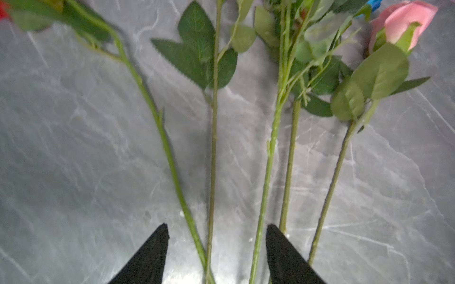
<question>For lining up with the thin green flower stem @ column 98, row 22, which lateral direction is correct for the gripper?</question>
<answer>left</answer>
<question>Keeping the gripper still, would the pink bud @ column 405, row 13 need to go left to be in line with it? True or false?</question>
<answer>true</answer>
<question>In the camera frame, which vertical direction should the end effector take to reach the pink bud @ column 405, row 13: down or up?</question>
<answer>up</answer>
